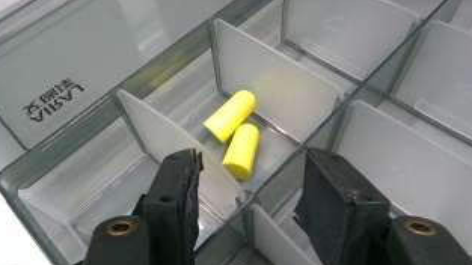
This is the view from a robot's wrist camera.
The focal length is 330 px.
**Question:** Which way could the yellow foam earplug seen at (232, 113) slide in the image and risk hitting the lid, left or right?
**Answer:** Left.

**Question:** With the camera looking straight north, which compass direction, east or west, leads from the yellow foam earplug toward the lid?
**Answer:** West.

